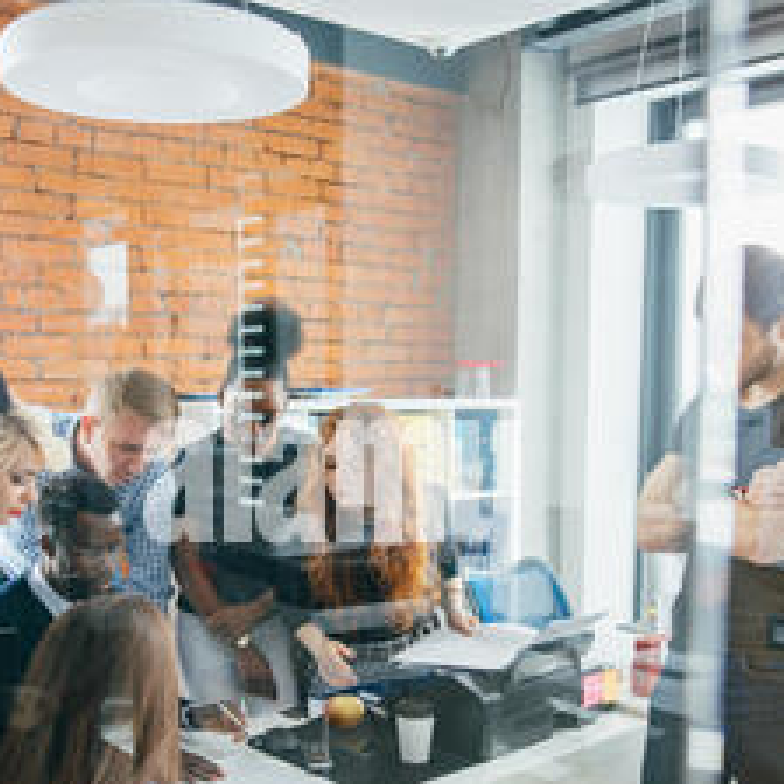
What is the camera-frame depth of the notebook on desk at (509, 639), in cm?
158.0
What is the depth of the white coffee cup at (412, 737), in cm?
152.1
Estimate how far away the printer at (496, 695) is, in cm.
159.6
